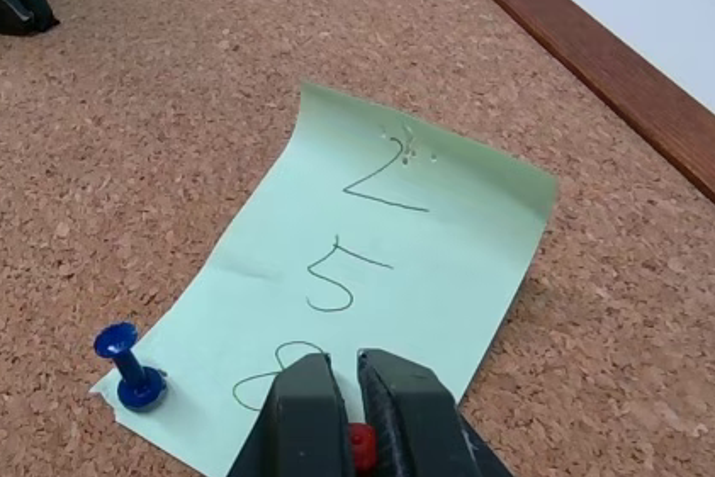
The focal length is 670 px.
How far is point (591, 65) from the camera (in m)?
0.16
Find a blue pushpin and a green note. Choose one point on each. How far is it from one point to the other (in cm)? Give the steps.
Blue pushpin: pixel (131, 370), depth ≈ 10.0 cm
Green note: pixel (372, 270), depth ≈ 12.3 cm
Gap in the image plane ≈ 4.3 cm
Depth gap = 12.3 - 10.0 = 2.3 cm
Total distance = sqrt(gap in the image plane^2 + depth gap^2) = sqrt(4.3^2 + 2.3^2) = 4.9 cm
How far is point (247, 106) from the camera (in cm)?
15.7
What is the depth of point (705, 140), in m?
0.14
